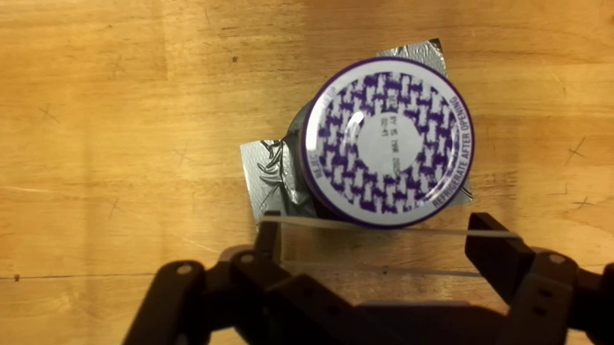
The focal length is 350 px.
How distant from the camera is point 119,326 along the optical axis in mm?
273

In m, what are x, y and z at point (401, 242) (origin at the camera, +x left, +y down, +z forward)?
(-0.071, 0.052, 0.269)

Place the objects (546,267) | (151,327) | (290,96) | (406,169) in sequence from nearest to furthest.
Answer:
(151,327)
(546,267)
(406,169)
(290,96)

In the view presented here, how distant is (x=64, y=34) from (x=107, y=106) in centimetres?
6.5

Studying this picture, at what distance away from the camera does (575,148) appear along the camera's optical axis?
10.40 inches

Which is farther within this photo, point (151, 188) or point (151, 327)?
point (151, 188)

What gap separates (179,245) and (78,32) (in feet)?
0.594

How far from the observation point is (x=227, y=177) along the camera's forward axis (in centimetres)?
27.0

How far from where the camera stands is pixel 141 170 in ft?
0.889

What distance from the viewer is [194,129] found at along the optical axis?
0.270 metres

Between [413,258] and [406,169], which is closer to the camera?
[406,169]

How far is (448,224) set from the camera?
0.267 metres

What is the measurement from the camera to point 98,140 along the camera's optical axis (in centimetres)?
27.1

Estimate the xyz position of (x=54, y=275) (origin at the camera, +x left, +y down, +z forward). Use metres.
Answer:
(0.197, 0.079, 0.273)

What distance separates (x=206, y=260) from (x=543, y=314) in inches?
9.20

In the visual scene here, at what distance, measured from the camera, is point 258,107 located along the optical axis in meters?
0.269

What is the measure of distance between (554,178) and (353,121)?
21.5 cm

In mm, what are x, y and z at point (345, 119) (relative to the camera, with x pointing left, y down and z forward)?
(-14, -21, 133)

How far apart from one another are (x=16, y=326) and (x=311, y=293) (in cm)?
30.8

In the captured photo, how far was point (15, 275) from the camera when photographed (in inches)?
10.79

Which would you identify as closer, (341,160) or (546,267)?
(546,267)

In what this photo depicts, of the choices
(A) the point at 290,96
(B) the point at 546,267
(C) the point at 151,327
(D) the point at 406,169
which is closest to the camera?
(C) the point at 151,327

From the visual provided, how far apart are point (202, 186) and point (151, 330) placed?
198 mm
